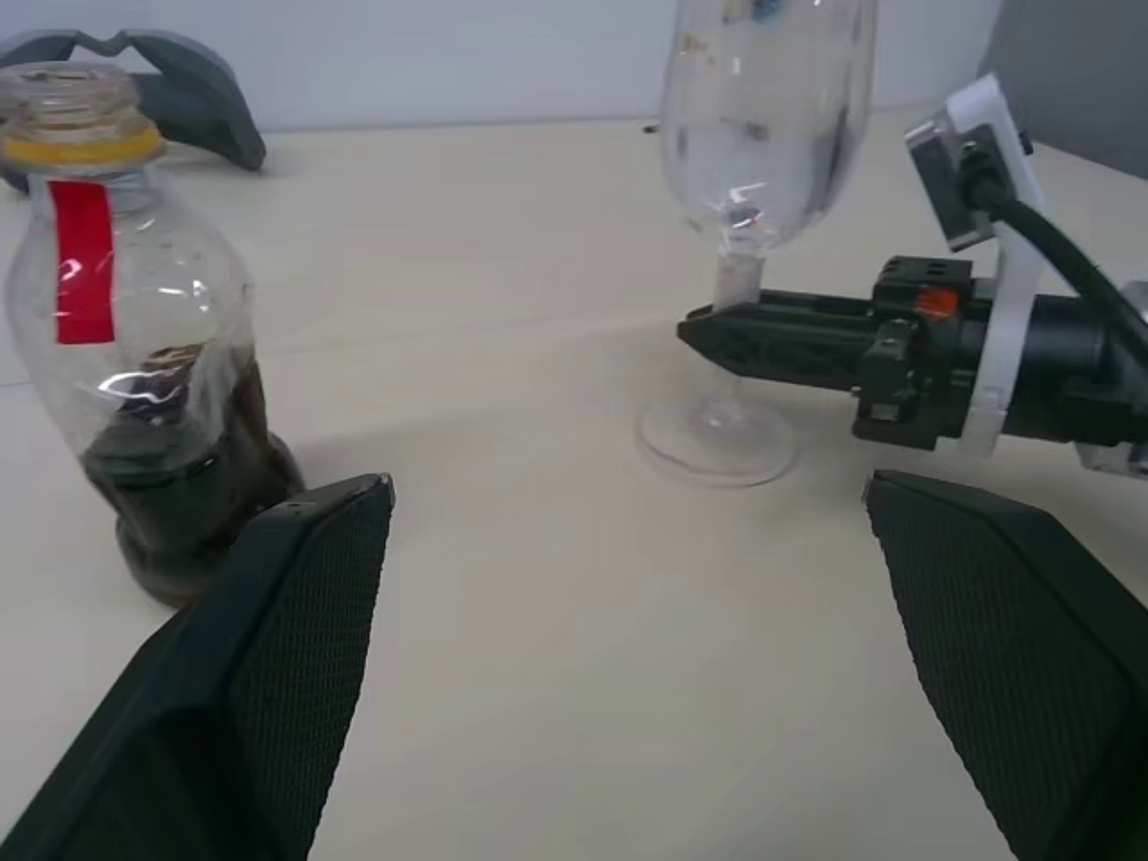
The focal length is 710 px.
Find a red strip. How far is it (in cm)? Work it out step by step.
Location: (85, 321)
Edges: (80, 184), (87, 343)
Apparent span = sqrt((87 - 80)^2 + (343 - 184)^2) = 159 px
Physical span: about 3.7 cm
Distance = focal length * physical span / apparent span = 710 * 3.7 / 159 = 16.5 cm
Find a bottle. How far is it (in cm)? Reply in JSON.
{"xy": [130, 295], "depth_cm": 17.0}
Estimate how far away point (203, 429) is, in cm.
19.7
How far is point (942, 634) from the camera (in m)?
0.08
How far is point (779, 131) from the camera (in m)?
0.22
